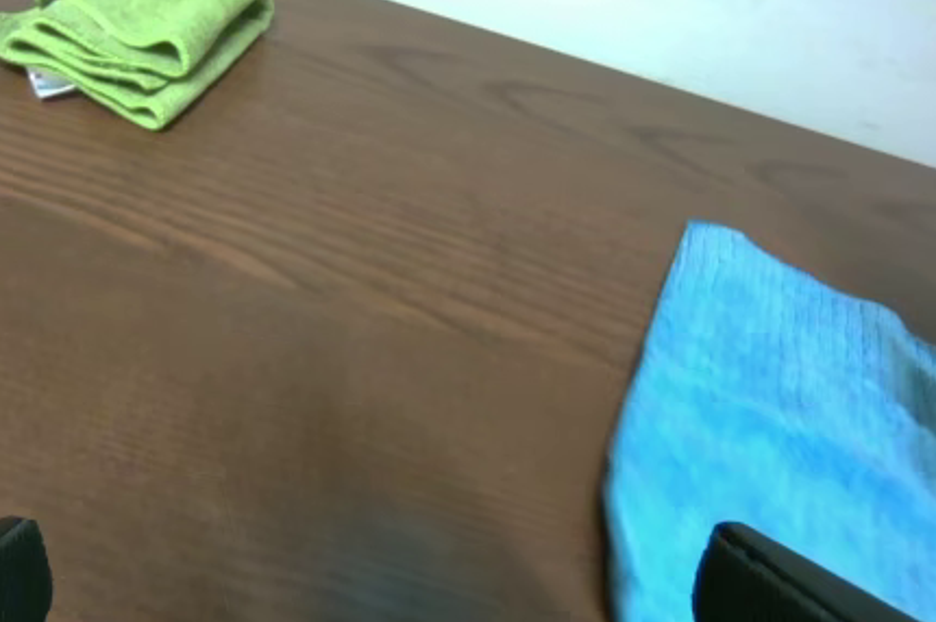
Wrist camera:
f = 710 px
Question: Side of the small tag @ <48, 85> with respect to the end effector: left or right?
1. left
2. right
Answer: 1.

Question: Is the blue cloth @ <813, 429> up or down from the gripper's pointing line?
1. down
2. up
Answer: 1.

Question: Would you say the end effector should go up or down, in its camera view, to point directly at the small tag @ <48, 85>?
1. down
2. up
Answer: 2.

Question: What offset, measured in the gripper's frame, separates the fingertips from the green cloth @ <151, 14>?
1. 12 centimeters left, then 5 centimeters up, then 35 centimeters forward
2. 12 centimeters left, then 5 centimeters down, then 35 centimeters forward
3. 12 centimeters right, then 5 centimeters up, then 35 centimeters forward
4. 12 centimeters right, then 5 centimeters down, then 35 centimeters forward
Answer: 1.

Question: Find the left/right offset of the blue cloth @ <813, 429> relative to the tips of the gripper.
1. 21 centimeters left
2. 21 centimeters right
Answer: 2.

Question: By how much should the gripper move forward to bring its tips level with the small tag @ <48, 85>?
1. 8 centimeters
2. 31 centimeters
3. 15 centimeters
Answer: 2.

